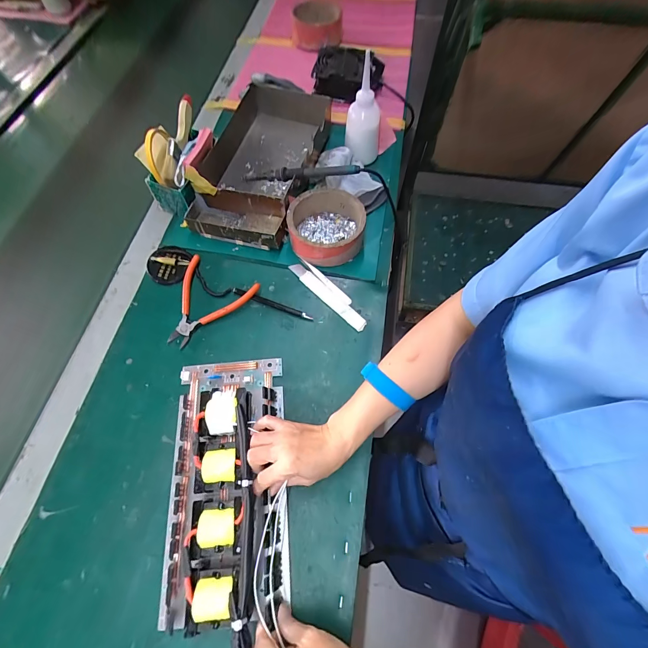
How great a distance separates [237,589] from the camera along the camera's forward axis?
31.9 cm

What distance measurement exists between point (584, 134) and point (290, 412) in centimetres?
114.1

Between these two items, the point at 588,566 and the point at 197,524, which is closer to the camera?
the point at 588,566

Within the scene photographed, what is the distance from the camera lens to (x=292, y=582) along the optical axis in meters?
0.363

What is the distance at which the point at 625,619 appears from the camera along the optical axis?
0.469 ft

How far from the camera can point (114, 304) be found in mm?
508

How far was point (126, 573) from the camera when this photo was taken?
36.7 cm

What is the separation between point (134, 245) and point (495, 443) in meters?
0.581

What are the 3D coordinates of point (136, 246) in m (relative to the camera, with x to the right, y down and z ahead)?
(-0.312, -0.129, 0.547)

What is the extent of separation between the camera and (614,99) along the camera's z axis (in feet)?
2.809

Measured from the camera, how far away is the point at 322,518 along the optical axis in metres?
0.389

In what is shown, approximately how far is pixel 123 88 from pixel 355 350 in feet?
2.498

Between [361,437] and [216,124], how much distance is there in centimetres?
67.6

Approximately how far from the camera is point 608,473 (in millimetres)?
172

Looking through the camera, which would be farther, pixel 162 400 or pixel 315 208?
pixel 315 208

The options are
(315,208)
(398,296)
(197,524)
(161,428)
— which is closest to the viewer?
(197,524)

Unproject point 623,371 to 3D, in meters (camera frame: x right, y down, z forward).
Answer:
(0.145, 0.023, 0.159)

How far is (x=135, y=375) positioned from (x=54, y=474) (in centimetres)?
14.4

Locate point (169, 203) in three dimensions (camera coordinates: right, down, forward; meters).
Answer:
(-0.261, -0.205, 0.557)

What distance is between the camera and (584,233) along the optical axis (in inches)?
7.85

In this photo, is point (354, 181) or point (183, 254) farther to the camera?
point (354, 181)

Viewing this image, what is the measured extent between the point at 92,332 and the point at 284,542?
1.301ft

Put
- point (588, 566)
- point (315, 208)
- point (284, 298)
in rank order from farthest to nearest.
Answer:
1. point (315, 208)
2. point (284, 298)
3. point (588, 566)
